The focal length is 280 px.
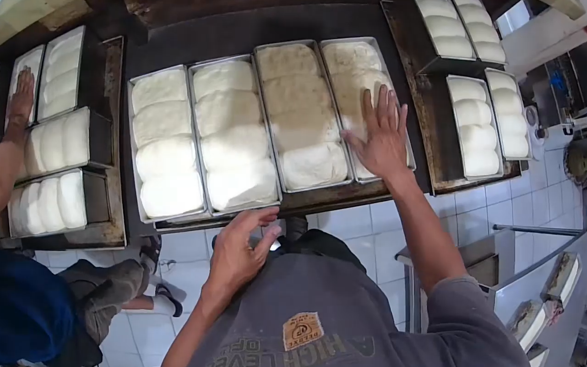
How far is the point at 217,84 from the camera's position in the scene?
21.53 inches

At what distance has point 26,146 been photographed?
0.470 m

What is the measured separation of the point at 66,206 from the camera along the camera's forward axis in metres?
0.481

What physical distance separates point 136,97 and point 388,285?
1.626 meters

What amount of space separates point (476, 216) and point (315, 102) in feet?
5.470

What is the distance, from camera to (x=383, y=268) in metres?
1.568

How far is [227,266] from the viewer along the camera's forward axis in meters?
0.398

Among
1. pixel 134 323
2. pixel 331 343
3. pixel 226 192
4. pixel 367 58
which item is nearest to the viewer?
pixel 331 343

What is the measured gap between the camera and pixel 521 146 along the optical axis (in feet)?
1.962

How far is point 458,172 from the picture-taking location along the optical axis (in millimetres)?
721

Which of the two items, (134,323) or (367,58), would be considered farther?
(134,323)

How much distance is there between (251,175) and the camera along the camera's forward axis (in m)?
0.537

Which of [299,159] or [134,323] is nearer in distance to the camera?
[299,159]

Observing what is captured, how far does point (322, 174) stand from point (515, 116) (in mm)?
608

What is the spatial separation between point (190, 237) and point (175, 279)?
25.8 cm

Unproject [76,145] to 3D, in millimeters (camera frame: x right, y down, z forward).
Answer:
(-494, -90, 500)

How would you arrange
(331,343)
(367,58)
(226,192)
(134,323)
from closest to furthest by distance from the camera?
1. (331,343)
2. (226,192)
3. (367,58)
4. (134,323)

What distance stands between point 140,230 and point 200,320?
3.728ft

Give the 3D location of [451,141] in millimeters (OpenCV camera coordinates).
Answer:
(454, -118, 705)

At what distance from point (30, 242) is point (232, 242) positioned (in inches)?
25.86

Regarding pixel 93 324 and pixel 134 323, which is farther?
pixel 134 323

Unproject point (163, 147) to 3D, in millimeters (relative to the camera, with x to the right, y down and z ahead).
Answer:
(-264, -75, 529)

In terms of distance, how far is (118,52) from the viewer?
0.639 metres
